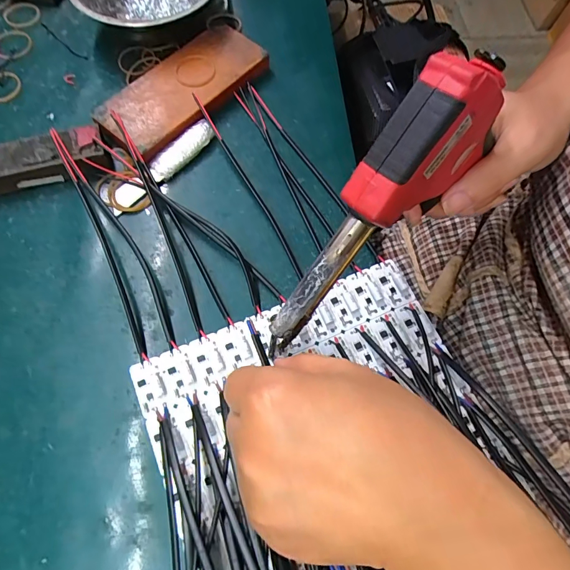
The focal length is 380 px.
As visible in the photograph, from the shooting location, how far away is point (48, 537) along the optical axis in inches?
8.33

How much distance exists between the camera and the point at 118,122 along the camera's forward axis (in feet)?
0.953

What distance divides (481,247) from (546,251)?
0.239 feet

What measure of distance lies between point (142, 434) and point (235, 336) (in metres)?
0.082

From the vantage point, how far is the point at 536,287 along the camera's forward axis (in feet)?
0.930

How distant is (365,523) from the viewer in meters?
0.139

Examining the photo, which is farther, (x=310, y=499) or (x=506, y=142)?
(x=506, y=142)

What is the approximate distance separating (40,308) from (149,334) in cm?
7.6

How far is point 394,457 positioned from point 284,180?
0.740 ft

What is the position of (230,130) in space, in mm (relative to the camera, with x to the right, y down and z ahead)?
(-46, -129, 318)

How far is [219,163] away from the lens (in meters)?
0.310

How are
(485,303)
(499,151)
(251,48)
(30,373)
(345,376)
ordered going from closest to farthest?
(345,376) → (499,151) → (30,373) → (485,303) → (251,48)

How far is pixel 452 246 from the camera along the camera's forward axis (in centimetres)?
37.1

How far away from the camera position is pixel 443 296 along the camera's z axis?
1.086ft

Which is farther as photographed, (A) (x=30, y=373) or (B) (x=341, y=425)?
(A) (x=30, y=373)

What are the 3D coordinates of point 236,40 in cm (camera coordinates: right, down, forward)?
(-4.3, -21.8, 33.8)

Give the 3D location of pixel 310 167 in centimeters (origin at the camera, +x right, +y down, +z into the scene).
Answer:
(2.1, -9.7, 31.1)

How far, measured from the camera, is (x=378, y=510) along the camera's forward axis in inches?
5.40

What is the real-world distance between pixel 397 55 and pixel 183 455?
63.4 centimetres

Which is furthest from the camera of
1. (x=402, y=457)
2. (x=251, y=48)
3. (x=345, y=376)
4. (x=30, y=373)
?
(x=251, y=48)

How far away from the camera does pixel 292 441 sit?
0.144 m

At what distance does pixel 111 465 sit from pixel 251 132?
263mm

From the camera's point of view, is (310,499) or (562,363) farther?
(562,363)
